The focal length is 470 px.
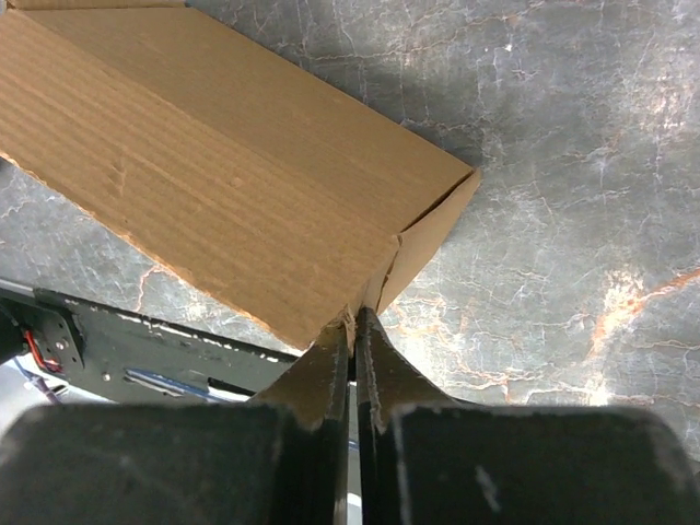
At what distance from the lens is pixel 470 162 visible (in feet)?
0.718

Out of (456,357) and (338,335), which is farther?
(456,357)

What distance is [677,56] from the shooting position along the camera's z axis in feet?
0.552

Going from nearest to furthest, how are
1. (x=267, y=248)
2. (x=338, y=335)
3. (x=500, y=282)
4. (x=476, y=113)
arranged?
1. (x=338, y=335)
2. (x=267, y=248)
3. (x=476, y=113)
4. (x=500, y=282)

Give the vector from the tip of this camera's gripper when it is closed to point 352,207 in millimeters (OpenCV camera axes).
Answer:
(0, -35, 2)

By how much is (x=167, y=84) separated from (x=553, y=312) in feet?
0.654

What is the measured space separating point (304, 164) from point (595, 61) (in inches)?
4.75

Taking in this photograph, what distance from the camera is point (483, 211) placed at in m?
0.226

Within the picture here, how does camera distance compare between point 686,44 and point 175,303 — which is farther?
point 175,303

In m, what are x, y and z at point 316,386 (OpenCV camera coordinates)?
(-0.006, 0.022, 0.085)

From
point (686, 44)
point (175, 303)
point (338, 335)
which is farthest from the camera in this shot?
point (175, 303)

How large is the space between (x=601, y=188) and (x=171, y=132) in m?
0.172

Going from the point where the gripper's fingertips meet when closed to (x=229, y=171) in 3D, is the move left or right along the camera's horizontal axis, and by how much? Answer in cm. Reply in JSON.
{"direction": "left", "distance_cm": 4.0}

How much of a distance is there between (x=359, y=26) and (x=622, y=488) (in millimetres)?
222

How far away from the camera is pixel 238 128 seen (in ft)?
0.552

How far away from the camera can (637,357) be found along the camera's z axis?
8.78 inches

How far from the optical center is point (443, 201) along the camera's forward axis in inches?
6.87

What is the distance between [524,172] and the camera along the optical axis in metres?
0.210

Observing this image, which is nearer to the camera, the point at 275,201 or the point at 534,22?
the point at 275,201

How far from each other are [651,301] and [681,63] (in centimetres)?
10.0

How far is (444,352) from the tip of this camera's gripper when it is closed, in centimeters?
13.9

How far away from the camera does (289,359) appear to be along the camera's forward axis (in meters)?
0.338

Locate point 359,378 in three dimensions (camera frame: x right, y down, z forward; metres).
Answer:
(0.002, 0.023, 0.093)

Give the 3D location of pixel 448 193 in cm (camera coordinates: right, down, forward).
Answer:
(3.7, -2.6, 17.8)

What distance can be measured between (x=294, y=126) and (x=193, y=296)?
21.3 centimetres

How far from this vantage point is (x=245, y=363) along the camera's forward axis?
36.2 cm

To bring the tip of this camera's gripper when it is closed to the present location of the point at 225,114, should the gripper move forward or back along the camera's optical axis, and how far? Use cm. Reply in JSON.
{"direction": "forward", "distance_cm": 2.3}
